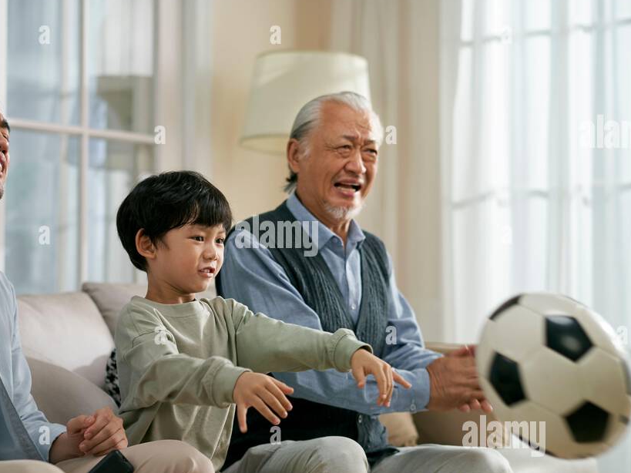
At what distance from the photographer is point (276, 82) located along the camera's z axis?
345 cm

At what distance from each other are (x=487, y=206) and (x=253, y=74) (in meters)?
0.97

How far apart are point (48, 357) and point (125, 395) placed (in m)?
0.42

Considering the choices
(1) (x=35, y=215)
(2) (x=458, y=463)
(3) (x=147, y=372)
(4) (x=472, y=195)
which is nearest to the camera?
(3) (x=147, y=372)

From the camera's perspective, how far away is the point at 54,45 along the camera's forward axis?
127 inches

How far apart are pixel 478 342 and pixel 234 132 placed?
224cm

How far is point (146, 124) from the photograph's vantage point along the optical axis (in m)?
3.53

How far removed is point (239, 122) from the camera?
3.83 m

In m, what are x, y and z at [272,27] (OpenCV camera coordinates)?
(-0.17, -0.83, 3.99)

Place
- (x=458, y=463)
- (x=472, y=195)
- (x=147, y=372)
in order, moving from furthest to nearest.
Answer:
(x=472, y=195) → (x=458, y=463) → (x=147, y=372)

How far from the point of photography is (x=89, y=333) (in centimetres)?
226

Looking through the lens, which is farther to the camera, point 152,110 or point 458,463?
point 152,110

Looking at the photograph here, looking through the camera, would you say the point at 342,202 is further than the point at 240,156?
No

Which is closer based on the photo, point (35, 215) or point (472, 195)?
point (35, 215)

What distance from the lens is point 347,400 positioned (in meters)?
1.92

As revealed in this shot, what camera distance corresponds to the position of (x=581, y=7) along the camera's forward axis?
11.6ft

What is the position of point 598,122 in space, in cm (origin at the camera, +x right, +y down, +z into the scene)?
(96, -39, 346)

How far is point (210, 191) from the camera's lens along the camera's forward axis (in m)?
1.80

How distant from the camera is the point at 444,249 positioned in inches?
148

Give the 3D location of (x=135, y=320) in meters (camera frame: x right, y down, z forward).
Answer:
(-0.31, 0.14, 1.70)

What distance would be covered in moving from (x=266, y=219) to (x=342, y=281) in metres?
0.21

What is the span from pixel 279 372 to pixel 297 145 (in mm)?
601

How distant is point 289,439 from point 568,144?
1.89m
